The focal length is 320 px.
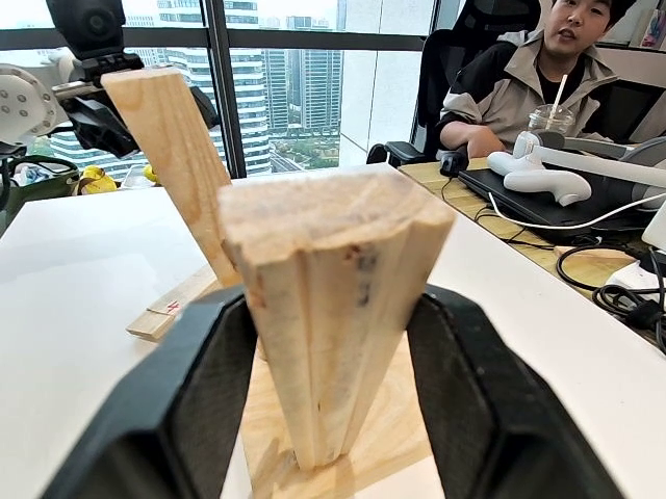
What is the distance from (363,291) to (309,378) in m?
0.042

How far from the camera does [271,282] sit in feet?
0.199

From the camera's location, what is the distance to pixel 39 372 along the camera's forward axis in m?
0.284

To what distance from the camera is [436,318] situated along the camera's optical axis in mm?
73

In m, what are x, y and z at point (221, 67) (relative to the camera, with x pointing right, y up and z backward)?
(-0.457, 0.828, -1.302)

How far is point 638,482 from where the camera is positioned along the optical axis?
0.226 meters

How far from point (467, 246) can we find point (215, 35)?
4.400 ft

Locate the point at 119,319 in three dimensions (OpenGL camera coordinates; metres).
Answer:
(-0.226, -0.054, -0.336)

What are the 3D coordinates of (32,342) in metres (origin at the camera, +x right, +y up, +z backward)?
(-0.295, -0.073, -0.310)

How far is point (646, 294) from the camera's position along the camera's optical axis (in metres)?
0.369

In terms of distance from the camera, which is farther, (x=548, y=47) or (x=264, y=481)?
(x=548, y=47)

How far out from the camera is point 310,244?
5.6 centimetres

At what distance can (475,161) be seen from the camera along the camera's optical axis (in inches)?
30.93

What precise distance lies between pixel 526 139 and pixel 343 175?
71.7 cm

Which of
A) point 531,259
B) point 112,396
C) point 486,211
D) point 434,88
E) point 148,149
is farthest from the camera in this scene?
point 434,88

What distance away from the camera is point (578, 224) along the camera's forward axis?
0.498 metres

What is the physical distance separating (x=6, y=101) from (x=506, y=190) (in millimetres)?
689

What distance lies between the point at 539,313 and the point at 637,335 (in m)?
0.099

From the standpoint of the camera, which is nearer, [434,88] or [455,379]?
[455,379]

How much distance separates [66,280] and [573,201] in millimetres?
756

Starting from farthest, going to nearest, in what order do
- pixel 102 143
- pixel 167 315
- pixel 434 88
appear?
1. pixel 434 88
2. pixel 167 315
3. pixel 102 143

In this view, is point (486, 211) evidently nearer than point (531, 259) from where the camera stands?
No

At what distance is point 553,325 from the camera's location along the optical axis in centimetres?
35.0
